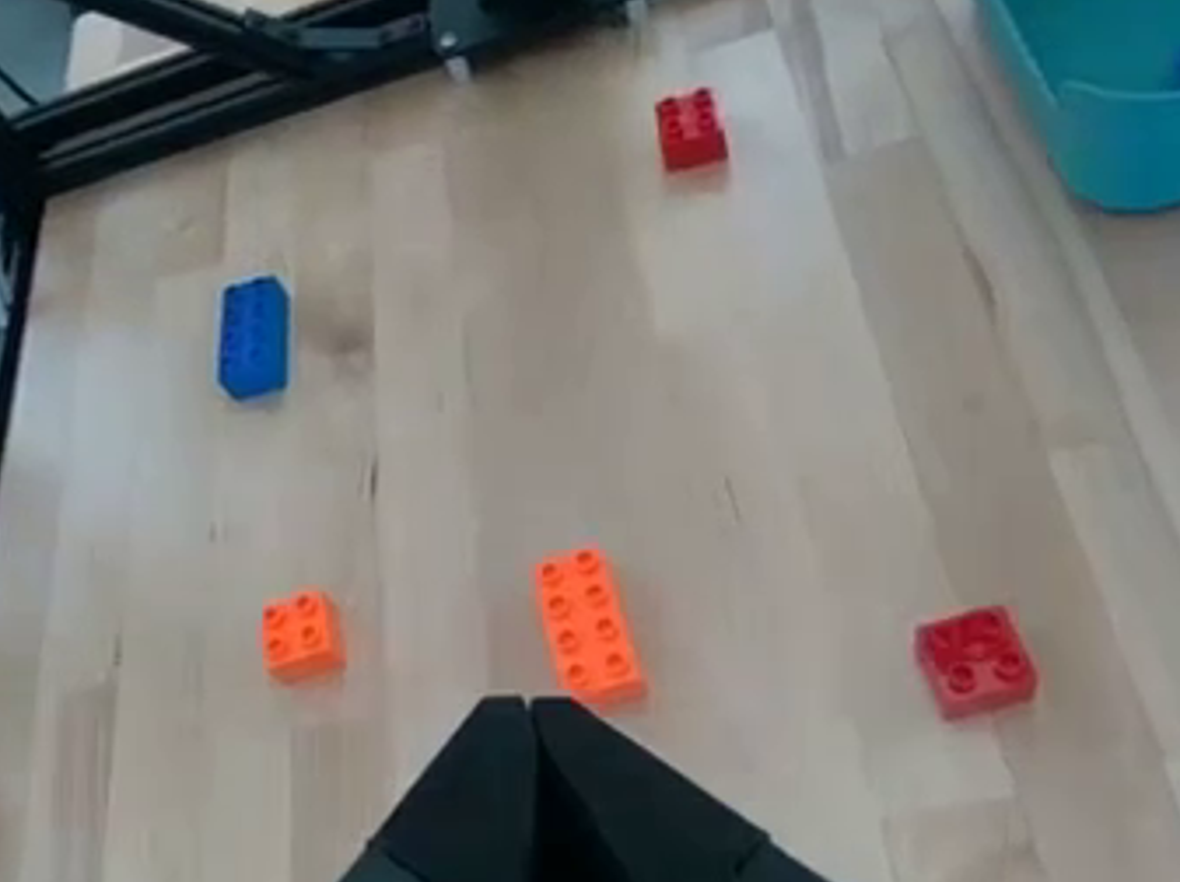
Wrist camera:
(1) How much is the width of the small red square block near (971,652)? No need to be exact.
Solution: About 35 millimeters.
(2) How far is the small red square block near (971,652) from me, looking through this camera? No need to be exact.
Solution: About 411 millimeters.
